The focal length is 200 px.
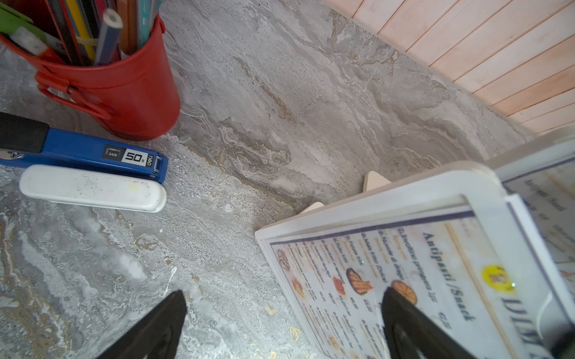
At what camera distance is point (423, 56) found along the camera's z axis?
0.43 metres

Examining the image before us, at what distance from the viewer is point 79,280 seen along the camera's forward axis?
7.73 inches

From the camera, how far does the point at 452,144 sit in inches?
15.78

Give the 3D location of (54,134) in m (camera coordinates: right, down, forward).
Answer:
(-0.195, -0.040, 0.172)

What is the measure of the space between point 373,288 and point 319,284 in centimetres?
5.7

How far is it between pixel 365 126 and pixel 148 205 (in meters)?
0.33

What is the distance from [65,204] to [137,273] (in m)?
0.10

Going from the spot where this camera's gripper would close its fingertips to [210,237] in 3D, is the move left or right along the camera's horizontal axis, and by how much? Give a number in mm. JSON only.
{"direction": "left", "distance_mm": 85}

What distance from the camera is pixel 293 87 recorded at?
1.015ft

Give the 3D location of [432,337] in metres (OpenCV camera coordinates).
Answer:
(0.048, 0.046, 0.064)

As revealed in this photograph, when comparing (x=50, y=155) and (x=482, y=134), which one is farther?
(x=482, y=134)

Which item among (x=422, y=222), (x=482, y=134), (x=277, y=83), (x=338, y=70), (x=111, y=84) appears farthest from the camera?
(x=482, y=134)

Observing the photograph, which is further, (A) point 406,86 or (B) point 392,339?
(A) point 406,86

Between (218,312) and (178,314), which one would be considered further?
(218,312)

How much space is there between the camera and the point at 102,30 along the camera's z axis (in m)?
0.10

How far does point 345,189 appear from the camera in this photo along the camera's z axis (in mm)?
307

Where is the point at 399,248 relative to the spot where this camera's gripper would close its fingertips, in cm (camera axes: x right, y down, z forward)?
(7.2, -1.3, 2.8)

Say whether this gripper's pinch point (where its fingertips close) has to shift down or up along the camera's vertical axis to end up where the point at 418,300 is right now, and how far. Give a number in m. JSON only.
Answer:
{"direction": "down", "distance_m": 0.018}

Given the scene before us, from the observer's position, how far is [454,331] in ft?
0.39

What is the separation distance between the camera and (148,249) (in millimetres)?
218

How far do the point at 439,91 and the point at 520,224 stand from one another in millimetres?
448

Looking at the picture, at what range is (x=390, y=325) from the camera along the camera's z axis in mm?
86

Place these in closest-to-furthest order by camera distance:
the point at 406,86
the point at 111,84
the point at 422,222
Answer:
the point at 422,222, the point at 111,84, the point at 406,86

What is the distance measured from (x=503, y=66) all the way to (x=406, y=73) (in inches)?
8.43

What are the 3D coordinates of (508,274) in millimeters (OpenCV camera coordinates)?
(103, 39, 91)

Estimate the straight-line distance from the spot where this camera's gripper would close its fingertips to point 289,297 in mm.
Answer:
172
